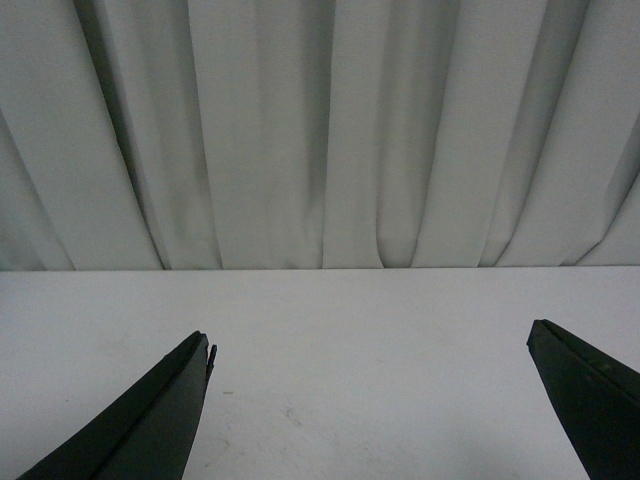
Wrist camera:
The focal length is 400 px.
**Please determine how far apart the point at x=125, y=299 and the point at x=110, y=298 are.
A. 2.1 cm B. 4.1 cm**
A

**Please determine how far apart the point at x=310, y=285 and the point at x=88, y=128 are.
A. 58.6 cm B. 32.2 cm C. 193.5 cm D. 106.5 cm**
B

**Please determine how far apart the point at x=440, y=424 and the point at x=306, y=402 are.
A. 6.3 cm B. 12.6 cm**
B

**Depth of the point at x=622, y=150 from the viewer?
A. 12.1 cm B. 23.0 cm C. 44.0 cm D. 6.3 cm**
C

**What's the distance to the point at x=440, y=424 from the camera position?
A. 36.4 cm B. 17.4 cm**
A

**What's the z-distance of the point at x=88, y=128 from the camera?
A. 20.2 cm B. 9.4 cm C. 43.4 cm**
C

